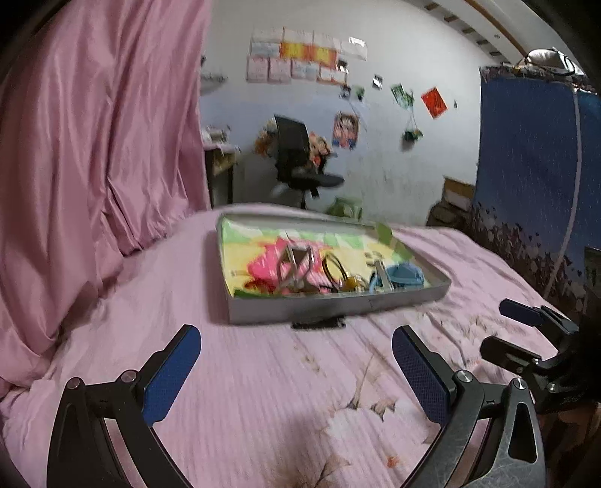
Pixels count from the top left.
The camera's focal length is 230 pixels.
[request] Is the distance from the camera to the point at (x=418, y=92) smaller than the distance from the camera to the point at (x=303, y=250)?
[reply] No.
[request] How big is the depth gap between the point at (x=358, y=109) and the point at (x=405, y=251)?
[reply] 1.42 m.
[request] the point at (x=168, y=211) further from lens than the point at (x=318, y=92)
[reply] No.
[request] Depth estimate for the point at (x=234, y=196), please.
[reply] 2.07 m.
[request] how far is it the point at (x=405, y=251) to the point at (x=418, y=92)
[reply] 2.56 m.
